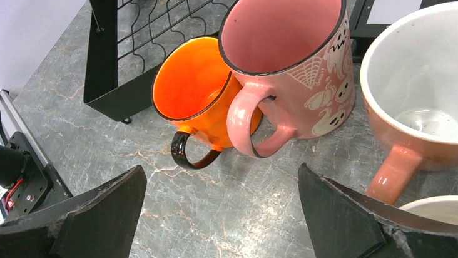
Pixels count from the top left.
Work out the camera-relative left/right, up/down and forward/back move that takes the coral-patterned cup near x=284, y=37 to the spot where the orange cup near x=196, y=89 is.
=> 8.2 cm to the left, 3.4 cm down, 6.3 cm forward.
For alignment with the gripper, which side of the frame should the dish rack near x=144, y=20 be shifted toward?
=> Right.
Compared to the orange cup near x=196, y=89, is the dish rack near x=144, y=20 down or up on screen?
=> Up.
